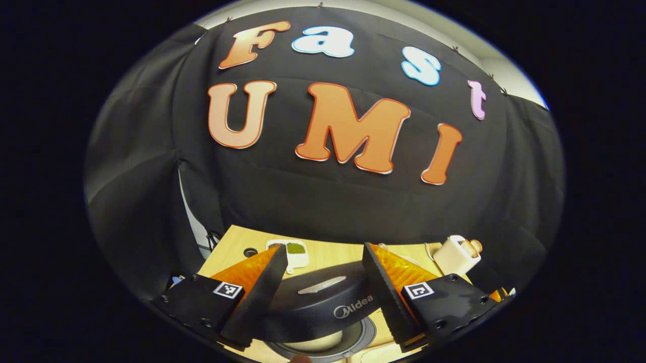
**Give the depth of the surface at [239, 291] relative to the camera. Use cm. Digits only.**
6.1

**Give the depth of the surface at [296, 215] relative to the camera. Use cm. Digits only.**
68.5

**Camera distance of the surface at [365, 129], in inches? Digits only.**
20.2

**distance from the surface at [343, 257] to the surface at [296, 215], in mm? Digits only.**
289

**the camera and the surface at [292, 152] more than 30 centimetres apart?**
yes

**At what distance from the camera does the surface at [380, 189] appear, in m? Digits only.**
0.625

